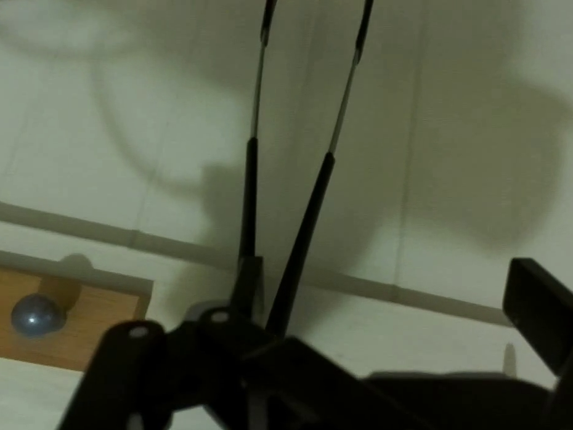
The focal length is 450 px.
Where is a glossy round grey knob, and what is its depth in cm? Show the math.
Position in the image: (38, 316)
Edge pixels: (31, 294), (43, 334)
Size in the image = sqrt((43 - 31)^2 + (334 - 294)^2) = 42 px
Real size ≈ 1.8 cm
Depth = focal length * real size / size in the image = 450 * 1.8 / 42 = 19.3 cm
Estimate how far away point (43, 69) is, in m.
0.300
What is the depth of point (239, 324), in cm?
11.2
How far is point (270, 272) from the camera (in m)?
0.285
